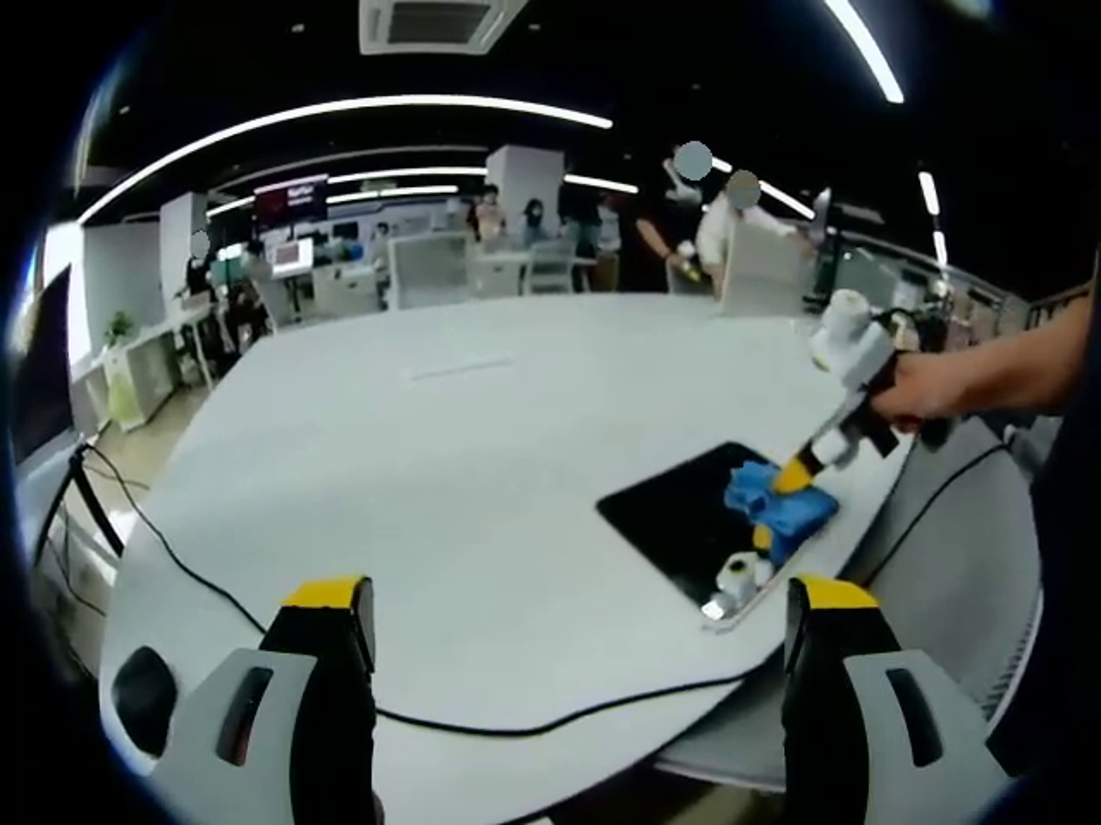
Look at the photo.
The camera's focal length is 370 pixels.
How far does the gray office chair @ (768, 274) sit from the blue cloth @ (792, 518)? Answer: 1.301 m.
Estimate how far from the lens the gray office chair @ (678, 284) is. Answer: 1.609 m.
